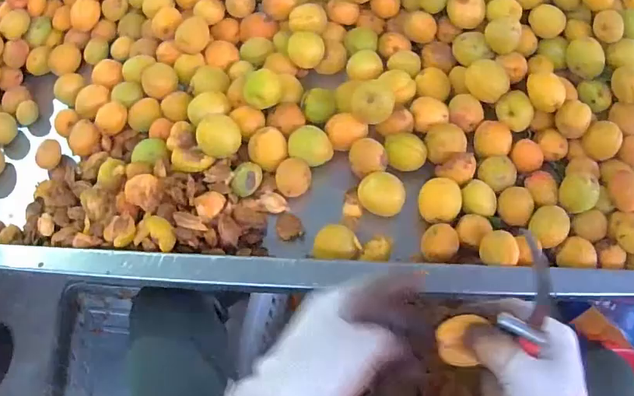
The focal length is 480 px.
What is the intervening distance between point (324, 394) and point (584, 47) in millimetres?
469

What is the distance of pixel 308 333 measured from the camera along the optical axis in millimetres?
280

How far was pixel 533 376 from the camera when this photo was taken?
0.272 metres

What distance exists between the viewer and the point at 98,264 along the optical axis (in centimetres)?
39.8

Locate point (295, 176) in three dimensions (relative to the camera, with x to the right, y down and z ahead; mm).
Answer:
(-21, -21, 463)

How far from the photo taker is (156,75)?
0.519 meters

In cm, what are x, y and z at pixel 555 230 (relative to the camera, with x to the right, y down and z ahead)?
(23.0, 2.7, 42.3)

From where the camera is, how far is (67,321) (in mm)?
795

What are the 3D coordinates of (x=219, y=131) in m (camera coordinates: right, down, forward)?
(-0.095, -0.066, 0.462)

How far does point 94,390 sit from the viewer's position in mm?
740

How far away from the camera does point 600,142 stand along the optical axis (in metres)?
0.453

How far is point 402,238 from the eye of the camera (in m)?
0.470

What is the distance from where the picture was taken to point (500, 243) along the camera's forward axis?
40.7cm
